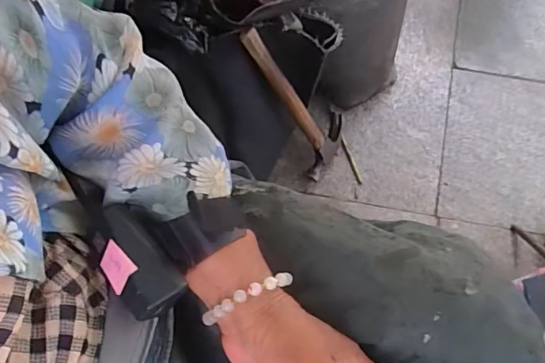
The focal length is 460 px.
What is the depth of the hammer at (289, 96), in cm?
70.4
